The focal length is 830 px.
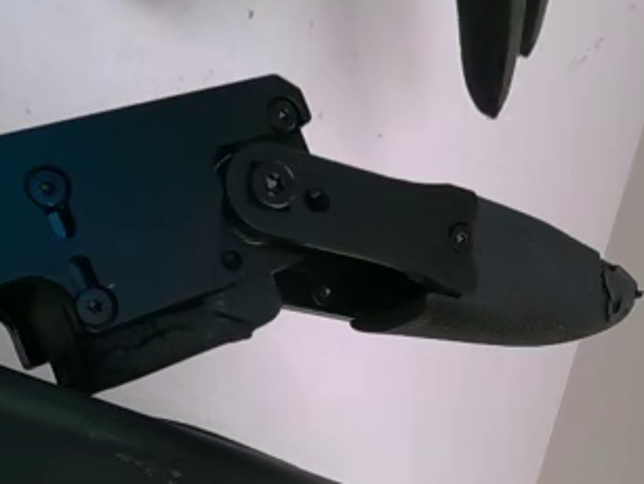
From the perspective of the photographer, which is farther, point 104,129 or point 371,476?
point 371,476

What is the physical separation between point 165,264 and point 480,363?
1.563 ft

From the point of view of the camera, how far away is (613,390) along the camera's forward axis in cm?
79.0

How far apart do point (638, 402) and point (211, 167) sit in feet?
2.551

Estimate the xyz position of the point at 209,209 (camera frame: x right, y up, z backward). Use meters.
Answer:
(-0.011, 0.003, -0.085)

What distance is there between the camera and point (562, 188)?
0.617m

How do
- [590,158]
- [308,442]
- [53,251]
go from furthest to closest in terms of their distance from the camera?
1. [590,158]
2. [308,442]
3. [53,251]

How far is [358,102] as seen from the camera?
0.349m

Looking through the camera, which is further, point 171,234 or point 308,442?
point 308,442

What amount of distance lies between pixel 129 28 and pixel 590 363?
675 millimetres

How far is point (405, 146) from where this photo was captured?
38.8 centimetres

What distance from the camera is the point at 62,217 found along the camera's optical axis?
3.02 inches

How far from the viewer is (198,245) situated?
0.084 metres

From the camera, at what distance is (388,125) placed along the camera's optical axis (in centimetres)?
37.3

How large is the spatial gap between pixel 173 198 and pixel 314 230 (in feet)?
0.051

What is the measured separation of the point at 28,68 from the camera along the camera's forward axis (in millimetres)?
213

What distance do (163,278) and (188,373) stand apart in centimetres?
20.8

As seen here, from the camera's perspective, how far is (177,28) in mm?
255

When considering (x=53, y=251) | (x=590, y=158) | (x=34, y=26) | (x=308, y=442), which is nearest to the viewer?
(x=53, y=251)

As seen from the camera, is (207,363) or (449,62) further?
(449,62)

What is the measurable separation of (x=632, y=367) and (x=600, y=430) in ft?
0.231

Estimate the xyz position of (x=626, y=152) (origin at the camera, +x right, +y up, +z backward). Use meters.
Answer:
(0.285, 0.083, -0.774)

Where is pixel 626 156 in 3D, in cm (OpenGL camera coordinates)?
(28.5, 8.0, -77.6)
